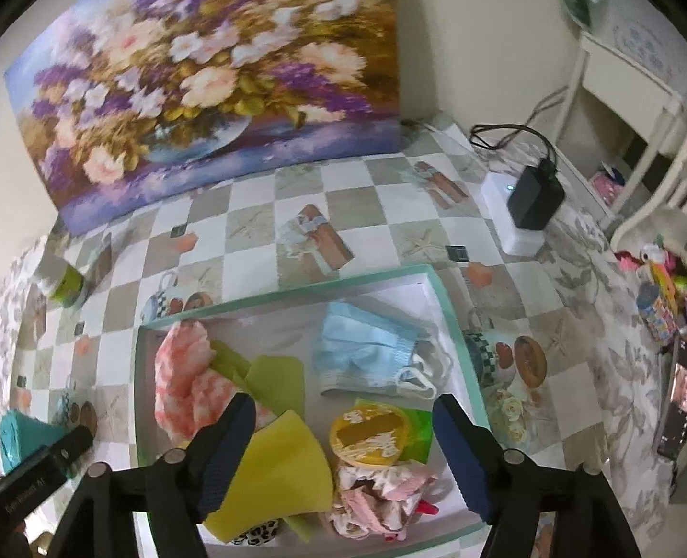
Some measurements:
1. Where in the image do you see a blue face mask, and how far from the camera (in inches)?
(370, 354), 9.0 inches
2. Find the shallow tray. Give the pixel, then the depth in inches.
(451, 316), 9.5 inches
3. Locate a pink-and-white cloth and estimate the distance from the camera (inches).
(183, 378), 8.0 inches
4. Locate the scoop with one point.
There isn't a scoop in this view.
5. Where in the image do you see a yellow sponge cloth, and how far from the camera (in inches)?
(279, 479), 6.0 inches
